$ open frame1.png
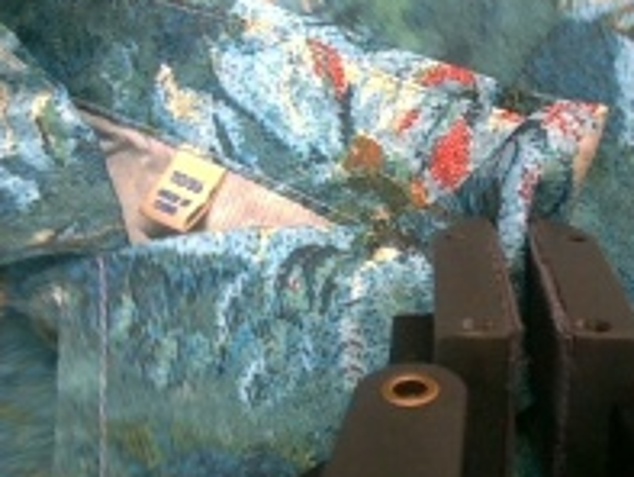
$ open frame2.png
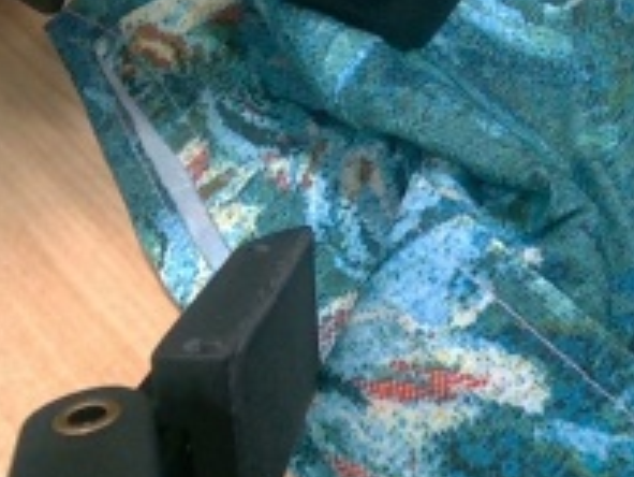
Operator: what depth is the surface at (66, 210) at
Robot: 14.7cm.
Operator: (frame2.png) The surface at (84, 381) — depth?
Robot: 12.6cm.
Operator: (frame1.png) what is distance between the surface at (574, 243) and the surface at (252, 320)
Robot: 4.6cm.
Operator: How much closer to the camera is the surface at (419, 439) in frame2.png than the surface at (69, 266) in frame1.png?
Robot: 3.5cm.
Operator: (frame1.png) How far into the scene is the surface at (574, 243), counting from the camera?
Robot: 9.2cm.
